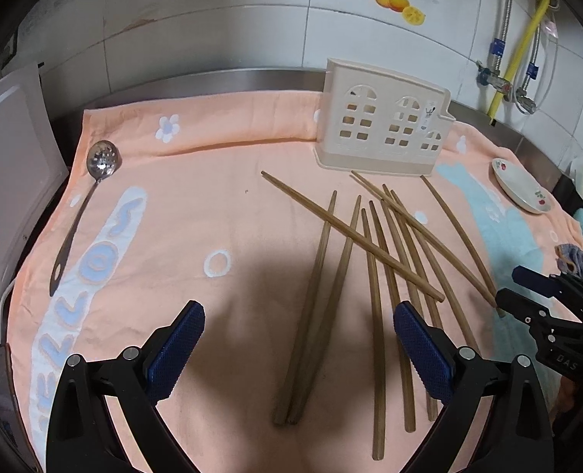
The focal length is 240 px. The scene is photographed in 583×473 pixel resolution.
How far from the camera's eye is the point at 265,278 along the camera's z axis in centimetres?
19.1

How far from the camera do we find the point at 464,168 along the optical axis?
0.375 m

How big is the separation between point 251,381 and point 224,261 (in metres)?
0.104

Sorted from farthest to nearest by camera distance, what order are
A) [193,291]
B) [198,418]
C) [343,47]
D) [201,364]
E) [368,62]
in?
[368,62] > [343,47] > [193,291] > [201,364] > [198,418]

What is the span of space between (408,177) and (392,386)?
0.940 feet

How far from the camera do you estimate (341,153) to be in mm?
291

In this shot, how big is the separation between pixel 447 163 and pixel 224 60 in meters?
0.439

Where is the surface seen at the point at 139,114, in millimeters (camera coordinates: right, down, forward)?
(-239, -190, 277)

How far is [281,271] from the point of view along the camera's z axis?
7.75 inches

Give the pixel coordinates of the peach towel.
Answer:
[221, 173]

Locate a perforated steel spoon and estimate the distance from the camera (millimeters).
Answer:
[102, 164], 268 millimeters

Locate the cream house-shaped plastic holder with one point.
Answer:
[381,120]

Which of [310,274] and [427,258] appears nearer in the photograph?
[310,274]

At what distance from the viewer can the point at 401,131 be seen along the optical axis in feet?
0.857

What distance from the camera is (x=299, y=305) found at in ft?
0.582

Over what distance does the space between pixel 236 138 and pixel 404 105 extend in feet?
0.776

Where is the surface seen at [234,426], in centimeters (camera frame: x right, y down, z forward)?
(-3.8, 12.3, 11.3)

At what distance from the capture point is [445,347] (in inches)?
2.55

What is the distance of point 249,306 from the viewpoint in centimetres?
17.4

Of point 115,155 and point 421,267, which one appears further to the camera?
point 115,155
